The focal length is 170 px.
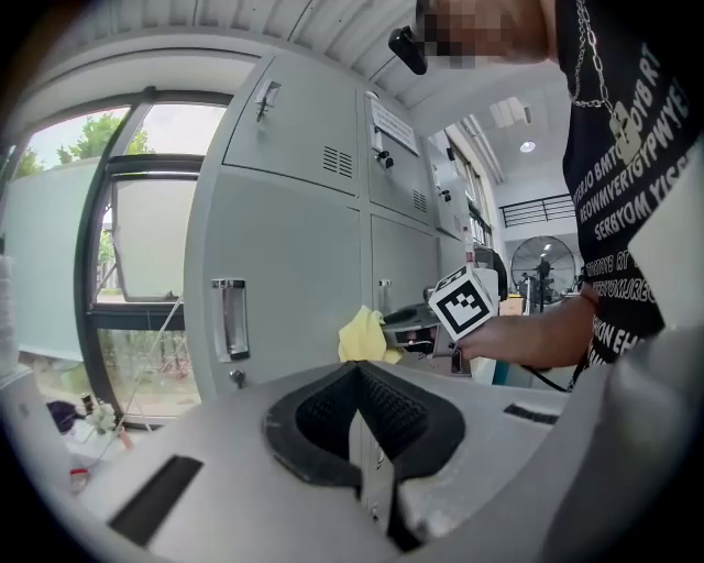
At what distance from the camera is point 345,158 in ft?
1.05

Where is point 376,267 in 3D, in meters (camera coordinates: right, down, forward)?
(0.049, -0.026, 0.355)

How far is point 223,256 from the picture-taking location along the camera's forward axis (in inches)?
7.20

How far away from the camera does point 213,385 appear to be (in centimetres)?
16.5

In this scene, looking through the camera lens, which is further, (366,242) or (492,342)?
(366,242)

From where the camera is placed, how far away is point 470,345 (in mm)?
205

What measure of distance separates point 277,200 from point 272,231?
5.4 centimetres

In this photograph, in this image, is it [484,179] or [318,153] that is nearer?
[318,153]

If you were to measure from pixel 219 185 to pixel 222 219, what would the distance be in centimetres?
6.1

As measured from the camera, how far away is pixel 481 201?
4.23 meters

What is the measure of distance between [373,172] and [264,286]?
1.174 ft

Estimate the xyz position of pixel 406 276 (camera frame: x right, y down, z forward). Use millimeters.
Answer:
(133, -9, 412)

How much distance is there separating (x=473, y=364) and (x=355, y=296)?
0.78 m

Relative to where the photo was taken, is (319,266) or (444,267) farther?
(444,267)

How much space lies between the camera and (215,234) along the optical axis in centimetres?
17.5

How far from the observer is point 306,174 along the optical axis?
0.27 meters

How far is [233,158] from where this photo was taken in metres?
0.20

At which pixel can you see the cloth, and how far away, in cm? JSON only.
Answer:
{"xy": [364, 334], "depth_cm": 24.7}
